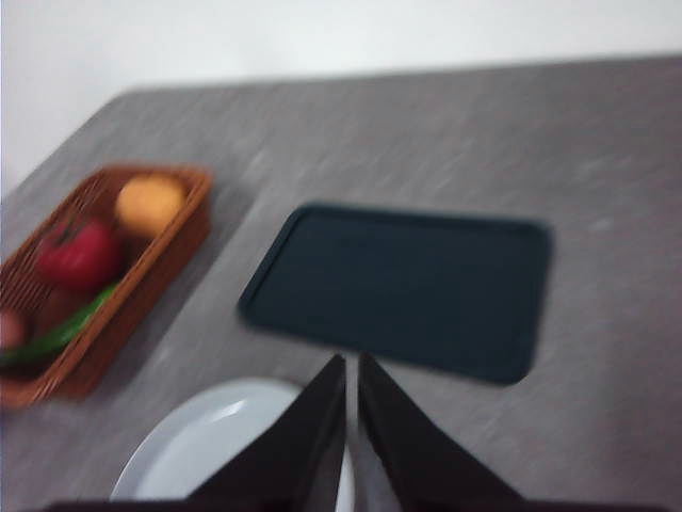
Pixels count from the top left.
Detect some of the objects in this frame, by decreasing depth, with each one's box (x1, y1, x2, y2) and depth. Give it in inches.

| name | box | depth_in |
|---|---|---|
| orange fruit | [115, 174, 185, 238] | 20.2 |
| red tomato | [36, 220, 121, 292] | 19.5 |
| brown round vegetable | [0, 309, 27, 350] | 19.1 |
| green chili pepper | [0, 283, 117, 368] | 18.0 |
| brown basket | [0, 164, 211, 407] | 16.6 |
| black tray | [239, 204, 551, 383] | 15.9 |
| white plate | [111, 379, 354, 512] | 15.1 |

